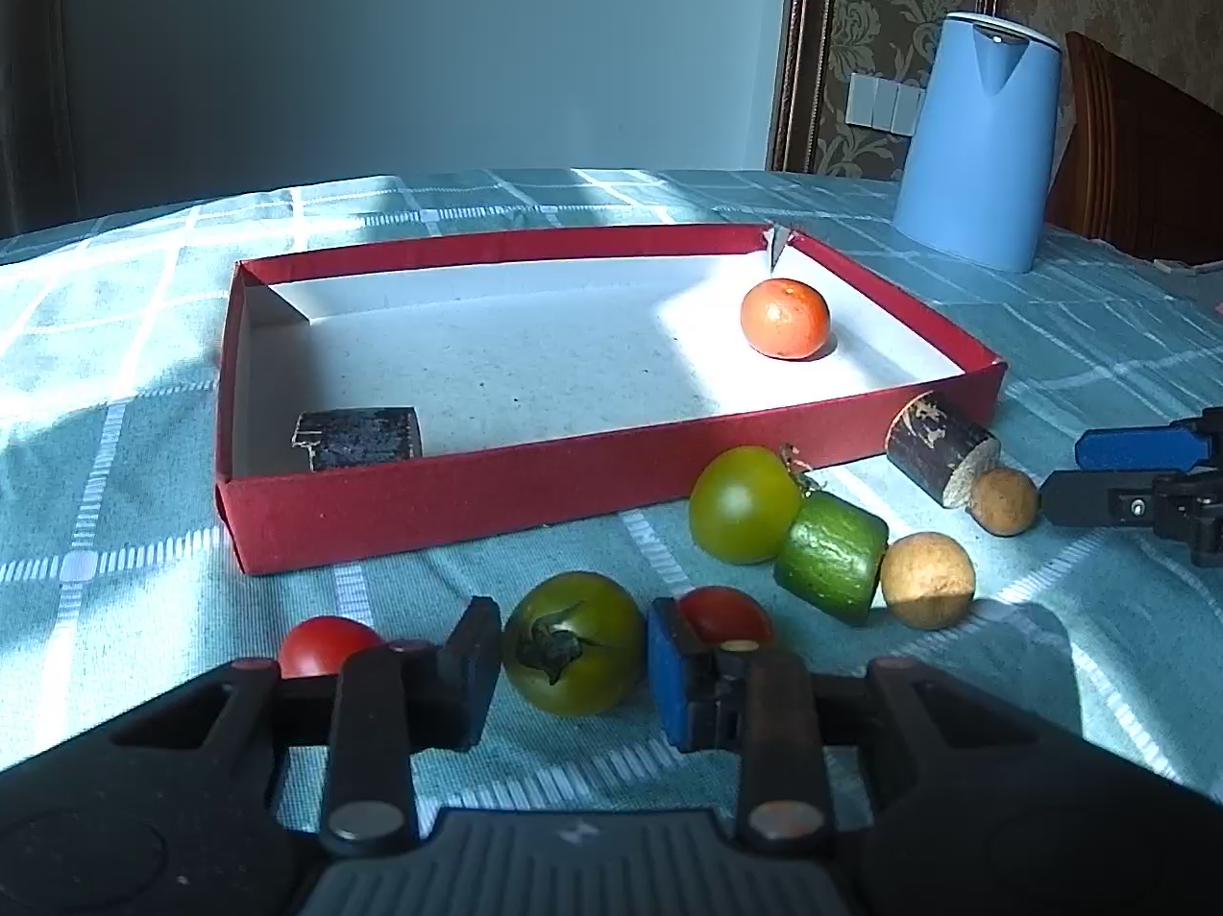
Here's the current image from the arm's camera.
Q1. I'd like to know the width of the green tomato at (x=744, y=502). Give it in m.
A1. 0.030

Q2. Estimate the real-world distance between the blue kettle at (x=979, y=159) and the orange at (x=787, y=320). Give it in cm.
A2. 38.2

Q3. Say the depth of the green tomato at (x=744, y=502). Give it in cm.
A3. 19.9

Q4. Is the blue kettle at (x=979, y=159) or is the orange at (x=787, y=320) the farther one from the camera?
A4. blue kettle

